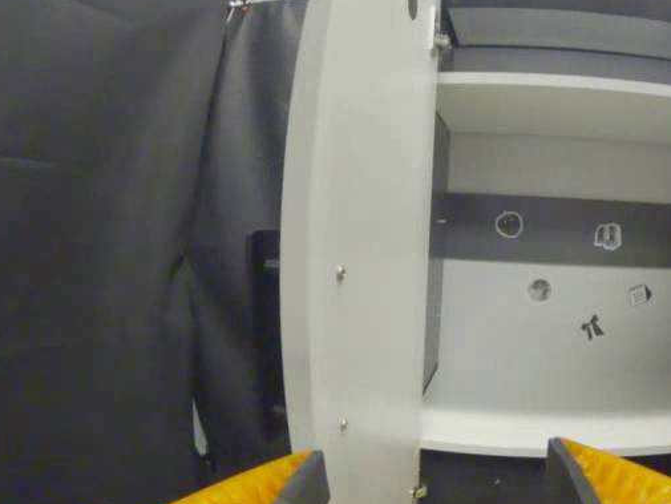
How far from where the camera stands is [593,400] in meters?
0.50

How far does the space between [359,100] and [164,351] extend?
0.95 m

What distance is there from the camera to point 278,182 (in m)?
1.04

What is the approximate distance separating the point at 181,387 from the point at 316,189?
1.01 meters

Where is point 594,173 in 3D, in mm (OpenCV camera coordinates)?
(416, -147, 585)

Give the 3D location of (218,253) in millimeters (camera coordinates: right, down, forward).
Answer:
(-297, 5, 1043)

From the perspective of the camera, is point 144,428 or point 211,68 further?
point 211,68

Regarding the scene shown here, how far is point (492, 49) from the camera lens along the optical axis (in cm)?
63.5

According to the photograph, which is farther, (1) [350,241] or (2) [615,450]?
(2) [615,450]

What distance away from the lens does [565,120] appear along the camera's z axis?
50.1 centimetres

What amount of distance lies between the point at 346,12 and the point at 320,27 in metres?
0.03

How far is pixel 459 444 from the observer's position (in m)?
0.43

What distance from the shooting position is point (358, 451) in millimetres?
255

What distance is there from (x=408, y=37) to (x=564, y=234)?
477 mm

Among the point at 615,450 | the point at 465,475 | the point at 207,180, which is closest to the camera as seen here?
the point at 615,450

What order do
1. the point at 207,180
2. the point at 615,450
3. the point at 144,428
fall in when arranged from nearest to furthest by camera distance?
the point at 615,450
the point at 144,428
the point at 207,180

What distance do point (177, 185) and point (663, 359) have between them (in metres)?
1.17

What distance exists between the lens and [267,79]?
1.08m

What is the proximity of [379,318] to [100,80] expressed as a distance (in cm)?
90.5

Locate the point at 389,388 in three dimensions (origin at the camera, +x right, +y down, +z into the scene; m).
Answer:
(0.039, 0.124, 0.321)

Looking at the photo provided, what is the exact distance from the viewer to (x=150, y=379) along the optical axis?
36.60 inches

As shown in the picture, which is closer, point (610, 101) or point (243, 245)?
point (610, 101)

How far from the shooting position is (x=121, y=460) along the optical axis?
2.610 ft
